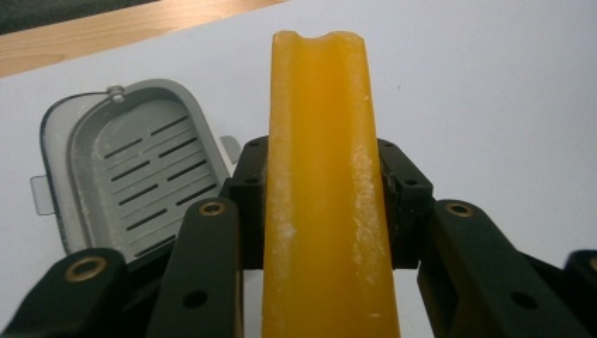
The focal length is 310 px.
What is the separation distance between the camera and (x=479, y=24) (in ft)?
1.079

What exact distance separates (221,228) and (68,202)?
13.7 cm

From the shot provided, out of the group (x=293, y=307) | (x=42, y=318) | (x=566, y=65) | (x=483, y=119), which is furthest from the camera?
(x=566, y=65)

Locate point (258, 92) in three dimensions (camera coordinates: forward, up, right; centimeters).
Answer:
(25.2, 6.3, -3.2)

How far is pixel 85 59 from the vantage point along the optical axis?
23.7 cm

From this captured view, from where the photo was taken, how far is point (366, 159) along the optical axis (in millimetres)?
85

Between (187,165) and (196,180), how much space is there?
1.1 cm

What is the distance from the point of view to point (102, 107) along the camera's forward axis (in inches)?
7.19

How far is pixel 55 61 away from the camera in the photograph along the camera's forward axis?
25.3 centimetres

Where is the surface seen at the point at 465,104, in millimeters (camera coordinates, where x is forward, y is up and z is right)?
(279, 58, 155)

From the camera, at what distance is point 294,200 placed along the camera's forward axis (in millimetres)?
80

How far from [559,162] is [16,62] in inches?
18.53

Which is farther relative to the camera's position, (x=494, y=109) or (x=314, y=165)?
(x=494, y=109)

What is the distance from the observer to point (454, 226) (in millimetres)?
70

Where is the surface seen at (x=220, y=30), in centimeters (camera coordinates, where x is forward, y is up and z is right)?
(27.1, 12.3, -6.8)

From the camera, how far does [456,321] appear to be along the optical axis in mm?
62

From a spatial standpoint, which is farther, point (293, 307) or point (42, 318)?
point (293, 307)

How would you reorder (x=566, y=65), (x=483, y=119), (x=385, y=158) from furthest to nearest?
(x=566, y=65) → (x=483, y=119) → (x=385, y=158)

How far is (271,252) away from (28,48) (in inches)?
12.07

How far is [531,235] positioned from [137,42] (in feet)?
1.160

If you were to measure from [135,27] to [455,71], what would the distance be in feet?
0.997

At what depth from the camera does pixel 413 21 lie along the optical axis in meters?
0.314

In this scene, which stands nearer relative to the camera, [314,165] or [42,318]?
[42,318]
